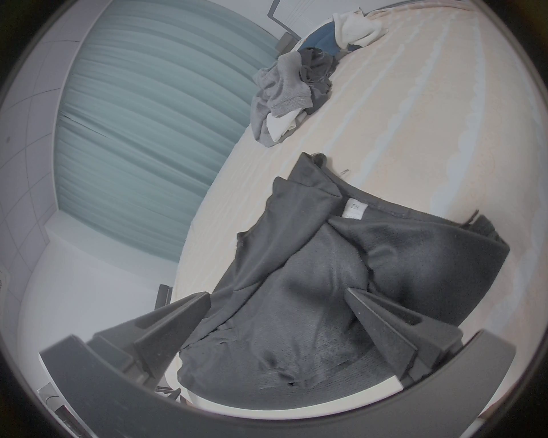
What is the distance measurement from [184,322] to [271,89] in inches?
15.60

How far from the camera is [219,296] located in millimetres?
240

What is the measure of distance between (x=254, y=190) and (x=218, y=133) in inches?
53.36

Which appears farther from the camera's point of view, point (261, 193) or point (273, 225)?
point (261, 193)

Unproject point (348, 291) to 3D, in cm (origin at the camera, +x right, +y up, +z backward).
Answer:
(4.9, -4.7, -8.5)

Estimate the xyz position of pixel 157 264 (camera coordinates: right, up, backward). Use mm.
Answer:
(-1939, -748, -2037)

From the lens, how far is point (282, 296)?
12.6cm

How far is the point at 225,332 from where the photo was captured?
18.1 cm

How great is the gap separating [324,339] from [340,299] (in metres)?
0.03

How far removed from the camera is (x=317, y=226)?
4.91 inches

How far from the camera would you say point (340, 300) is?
3.53 inches

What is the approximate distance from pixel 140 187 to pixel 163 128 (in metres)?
0.77

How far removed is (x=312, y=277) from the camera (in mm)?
114

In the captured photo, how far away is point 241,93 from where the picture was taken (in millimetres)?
1113

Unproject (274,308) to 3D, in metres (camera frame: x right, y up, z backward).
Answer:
(0.000, -0.085, -0.128)

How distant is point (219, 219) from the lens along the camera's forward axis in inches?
19.37

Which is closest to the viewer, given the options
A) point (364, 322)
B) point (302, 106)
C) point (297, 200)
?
point (364, 322)

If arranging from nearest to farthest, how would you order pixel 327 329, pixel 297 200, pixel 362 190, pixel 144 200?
pixel 327 329, pixel 362 190, pixel 297 200, pixel 144 200

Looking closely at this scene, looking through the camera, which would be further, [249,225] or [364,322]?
[249,225]

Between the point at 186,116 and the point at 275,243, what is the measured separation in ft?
5.36

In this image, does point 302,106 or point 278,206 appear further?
point 302,106

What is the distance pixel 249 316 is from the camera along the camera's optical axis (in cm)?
16.7

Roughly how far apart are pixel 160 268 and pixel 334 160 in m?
2.84
